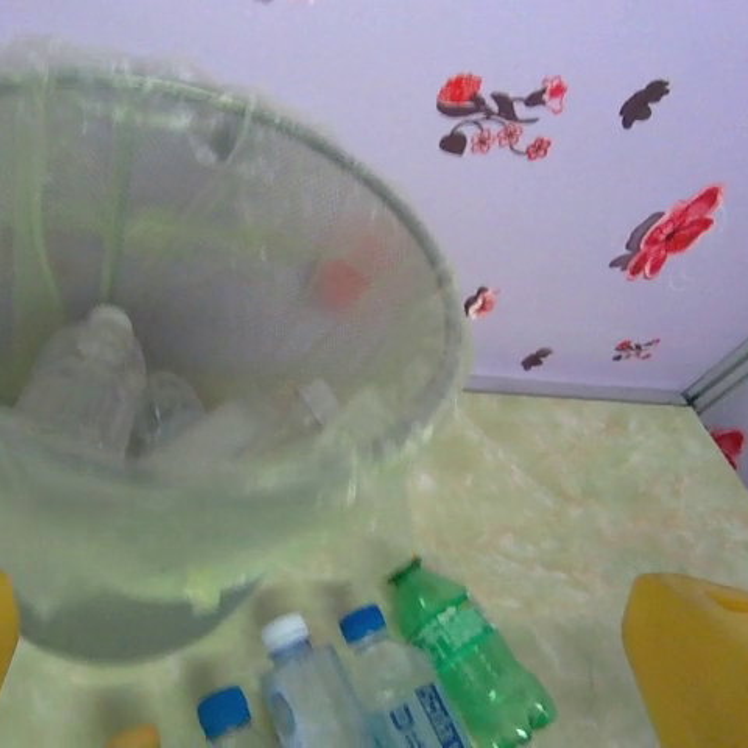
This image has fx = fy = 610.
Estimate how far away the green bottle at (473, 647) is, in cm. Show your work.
Real span: about 5.2 cm
Edges: (438, 672), (497, 632)
Apparent span = sqrt((497 - 438)^2 + (672 - 632)^2) = 71 px
Depth = focal length * real span / apparent span = 610 * 5.2 / 71 = 44.7 cm
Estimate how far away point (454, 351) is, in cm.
27.0
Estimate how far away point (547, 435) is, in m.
0.695
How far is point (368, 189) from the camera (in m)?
0.352
